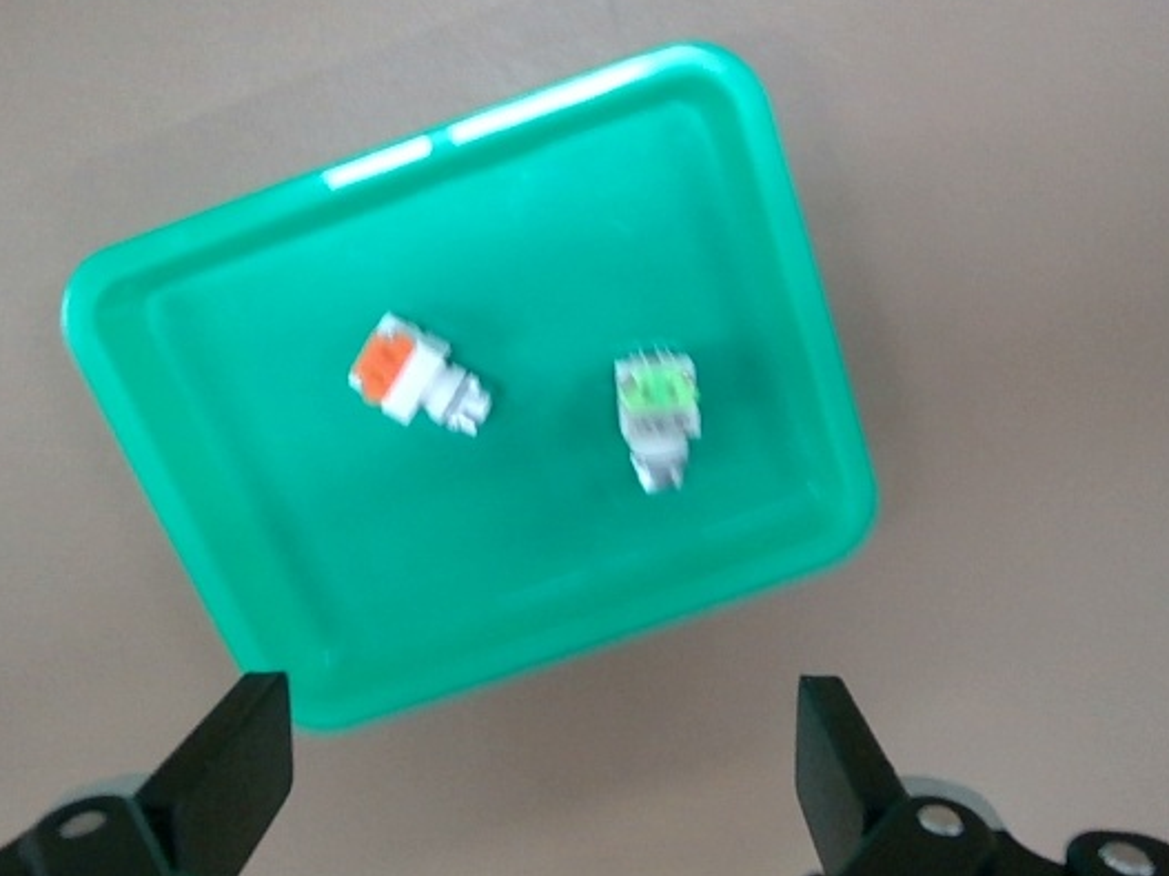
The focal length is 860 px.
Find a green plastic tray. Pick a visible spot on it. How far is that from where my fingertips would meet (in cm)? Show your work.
Where the fingertips would meet: at (547, 696), depth ≈ 16.4 cm
Green plastic tray: at (606, 216), depth ≈ 41.4 cm
Ahead = object depth − fingertip depth = 41.4 − 16.4 = 25.0 cm
Right of the fingertips ≈ 1.3 cm
Down from the fingertips ≈ -13.7 cm
Distance = √(ahead² + right² + down²) = √(25.0² + 1.3² + (-13.7)²) = 28.5 cm
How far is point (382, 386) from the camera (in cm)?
40.0
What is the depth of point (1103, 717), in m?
0.500
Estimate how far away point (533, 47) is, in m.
0.395
